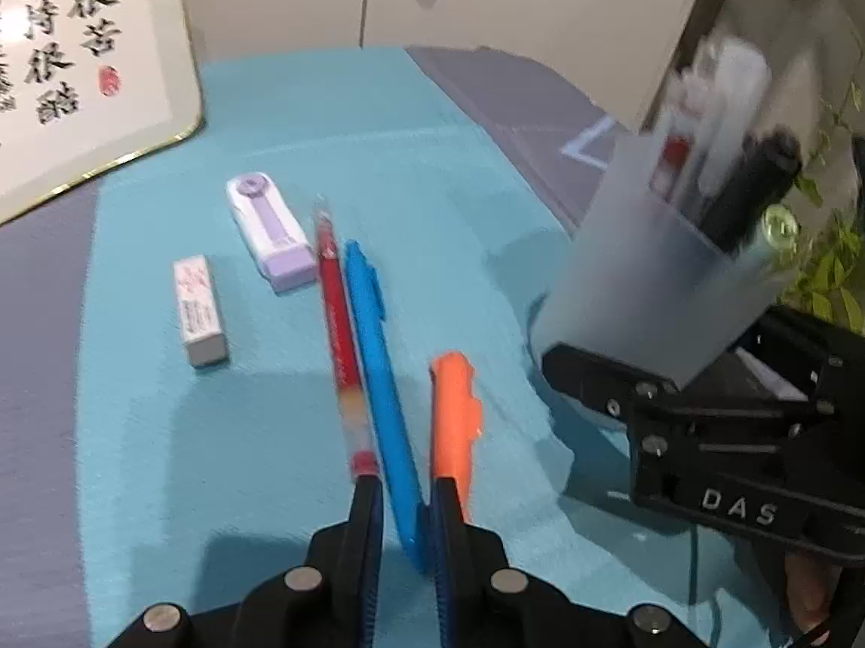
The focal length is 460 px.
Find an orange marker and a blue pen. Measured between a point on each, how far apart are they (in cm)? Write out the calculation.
Orange marker: at (457, 411), depth: about 15.9 cm
Blue pen: at (361, 278), depth: about 18.9 cm
Difference in the image plane: about 6.4 cm
Depth difference = 18.9 - 15.9 = 3.0 cm
Distance = sqrt(difference in the image plane^2 + depth difference^2) = sqrt(6.4^2 + 3.0^2) = 7.1 cm
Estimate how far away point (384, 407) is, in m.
0.162
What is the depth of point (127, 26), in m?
0.182
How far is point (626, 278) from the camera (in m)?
0.129
